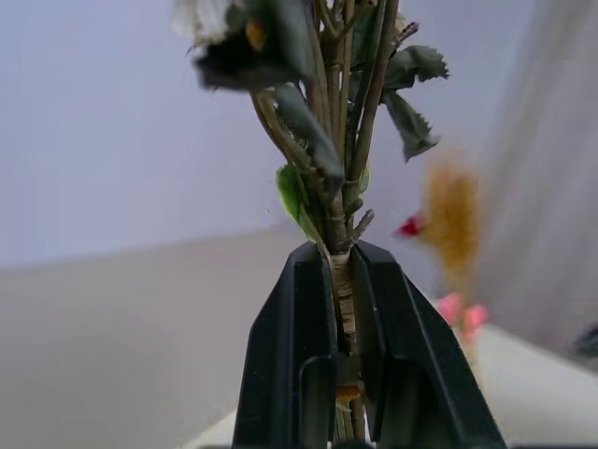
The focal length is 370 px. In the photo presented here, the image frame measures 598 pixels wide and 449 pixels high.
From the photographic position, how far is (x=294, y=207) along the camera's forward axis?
0.089 metres

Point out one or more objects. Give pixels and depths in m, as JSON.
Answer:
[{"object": "dark stems", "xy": [340, 235], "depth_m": 0.090}]

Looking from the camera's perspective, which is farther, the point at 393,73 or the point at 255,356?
the point at 393,73

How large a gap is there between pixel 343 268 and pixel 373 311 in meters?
0.023

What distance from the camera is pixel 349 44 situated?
0.080 metres

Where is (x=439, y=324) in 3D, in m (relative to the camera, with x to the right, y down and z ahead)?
(0.026, 0.018, 0.069)

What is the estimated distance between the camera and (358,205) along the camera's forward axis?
88mm

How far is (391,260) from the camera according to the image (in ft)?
0.273

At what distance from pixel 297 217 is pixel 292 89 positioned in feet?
0.097

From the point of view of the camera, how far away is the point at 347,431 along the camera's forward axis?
101mm

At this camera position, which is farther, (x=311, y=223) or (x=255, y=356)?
(x=311, y=223)

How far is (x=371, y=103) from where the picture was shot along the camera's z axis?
0.276 ft

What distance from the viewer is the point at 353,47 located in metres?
0.082

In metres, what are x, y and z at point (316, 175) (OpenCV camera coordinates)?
(0.004, -0.011, 0.081)

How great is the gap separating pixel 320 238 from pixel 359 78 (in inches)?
1.50

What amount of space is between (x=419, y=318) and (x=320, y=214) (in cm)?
3.2

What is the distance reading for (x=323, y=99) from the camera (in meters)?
0.079
